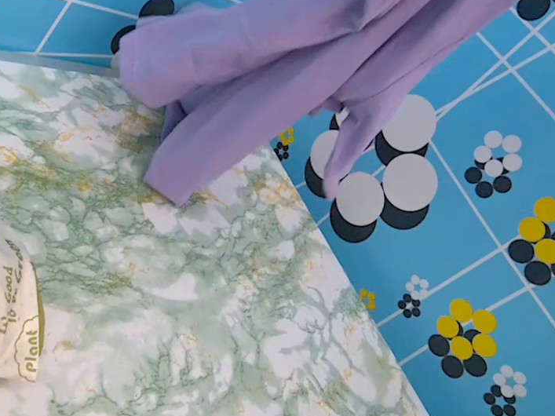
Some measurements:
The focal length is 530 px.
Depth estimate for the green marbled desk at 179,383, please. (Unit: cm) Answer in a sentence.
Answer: The depth of the green marbled desk at 179,383 is 50.6 centimetres.
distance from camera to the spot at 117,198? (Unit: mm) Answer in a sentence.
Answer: The z-distance from the camera to the spot at 117,198 is 580 millimetres.
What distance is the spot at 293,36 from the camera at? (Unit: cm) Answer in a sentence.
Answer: In camera coordinates, the spot at 293,36 has a depth of 45.4 centimetres.
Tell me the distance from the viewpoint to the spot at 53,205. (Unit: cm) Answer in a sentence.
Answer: The spot at 53,205 is at a depth of 50.8 centimetres.
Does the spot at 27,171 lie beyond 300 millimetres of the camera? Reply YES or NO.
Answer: YES
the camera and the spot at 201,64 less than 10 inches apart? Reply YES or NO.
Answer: NO
